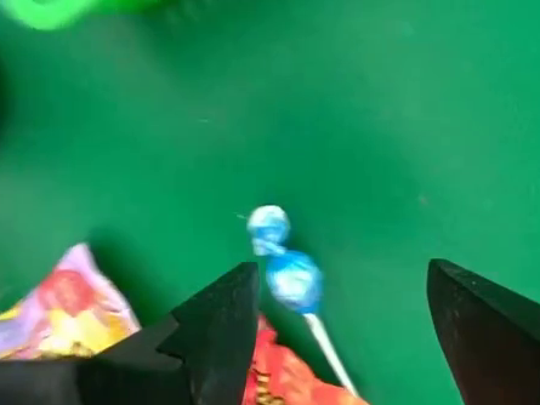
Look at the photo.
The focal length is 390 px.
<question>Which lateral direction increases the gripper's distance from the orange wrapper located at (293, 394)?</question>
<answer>Right</answer>
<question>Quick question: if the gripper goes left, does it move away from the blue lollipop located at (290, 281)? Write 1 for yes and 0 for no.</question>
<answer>0</answer>
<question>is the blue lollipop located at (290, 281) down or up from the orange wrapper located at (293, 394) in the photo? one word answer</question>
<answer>Up</answer>
